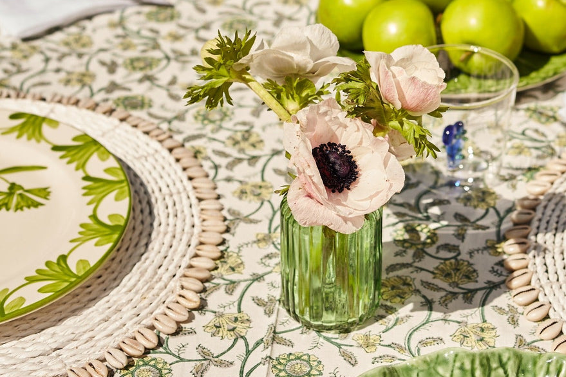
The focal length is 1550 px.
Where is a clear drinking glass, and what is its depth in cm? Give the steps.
Location: (472, 114)
Opposite edges: (470, 188), (476, 45)
Span in pixels = sqrt((476 - 470)^2 + (188 - 45)^2) = 143 px
Real span: about 11.0 cm
Distance from the camera = focal length * real span / span in pixels = 1550 * 11.0 / 143 = 119.2 cm
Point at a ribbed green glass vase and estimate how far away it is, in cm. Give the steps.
Location: (331, 272)
Opposite edges: (284, 198), (351, 327)
Span in pixels = sqrt((351 - 284)^2 + (327 - 198)^2) = 145 px
Real span: about 10.2 cm
Distance from the camera = focal length * real span / span in pixels = 1550 * 10.2 / 145 = 109.0 cm
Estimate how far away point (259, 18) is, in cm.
137.2
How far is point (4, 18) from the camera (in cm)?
135.5
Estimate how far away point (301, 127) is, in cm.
102.9
